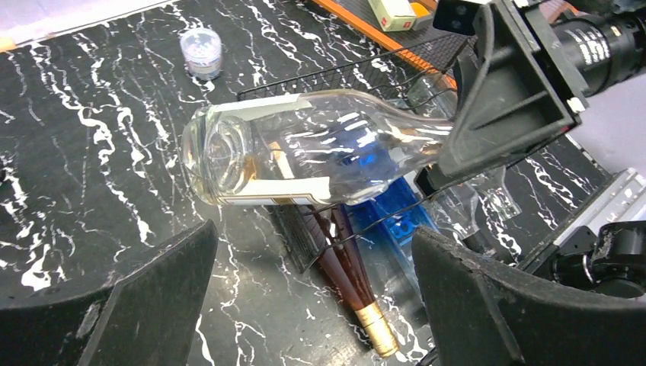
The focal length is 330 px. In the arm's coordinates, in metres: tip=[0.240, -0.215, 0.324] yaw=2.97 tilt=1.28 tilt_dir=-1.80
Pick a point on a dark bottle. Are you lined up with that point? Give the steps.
Dark bottle: at (328, 224)
Where the gripper would land, going straight down: (268, 291)
Gap right in the image ≈ 0.065 m
Gap up in the image ≈ 0.073 m
Image right, in the arm's axes = (cos(yaw), sin(yaw)) = (cos(2.97), sin(2.97)) = (-0.985, 0.171)
Image up, in the arm's axes = (-sin(yaw), cos(yaw)) = (-0.171, -0.985)
Move = gap right · image right + gap up · image up = 0.065 · (-0.985, 0.171) + 0.073 · (-0.171, -0.985) = (-0.077, -0.061) m
Target = tip + move = (0.240, -0.215) + (-0.077, -0.061) = (0.163, -0.276) m
Distance to move = √((-0.077)² + (-0.061)²) = 0.098 m
Lined up (within 0.02 m)? 0.098 ≥ 0.02, so no
